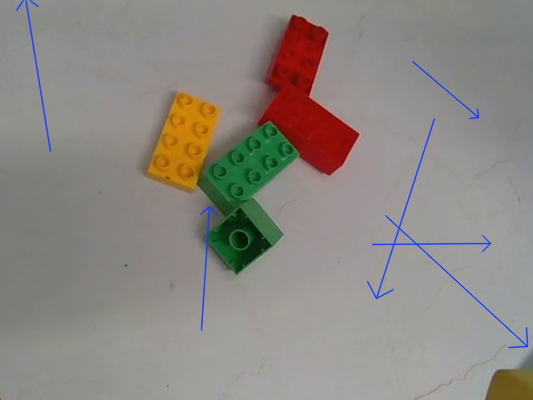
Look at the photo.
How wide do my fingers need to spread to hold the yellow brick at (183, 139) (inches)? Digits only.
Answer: 1.2
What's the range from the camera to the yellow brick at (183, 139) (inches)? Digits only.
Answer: 12.3
